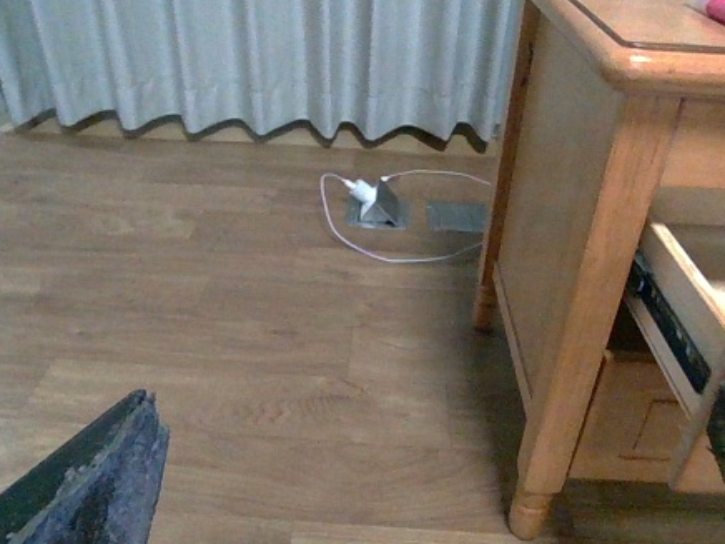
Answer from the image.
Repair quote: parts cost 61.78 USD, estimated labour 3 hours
**Does the point at (148, 108) fall at a range of less than 1m from the camera?**
no

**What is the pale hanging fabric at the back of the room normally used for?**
Covering a window

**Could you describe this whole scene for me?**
The view looks down at a wood-look floor, with a wooden piece of furniture on the right whose drawer is pulled open. A pale curtain hangs along the back, and a white cable is connected at a raised floor outlet. The tip of a dark, worn gripper shows at the lower left.

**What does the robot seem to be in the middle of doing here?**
It seems to be working at an open drawer, though the exact task isn't clear.

**In terms of distance to the camera, which is greater: the point at (597, 443) or the point at (667, 155)?**
the point at (597, 443)

**Depth to the point at (413, 29), please.**
1.44m

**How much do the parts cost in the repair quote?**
61.78 USD

**The floor at pixel (167, 310) is how far from the camera?**
1.02m

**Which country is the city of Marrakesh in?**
Marrakesh is in Morocco.

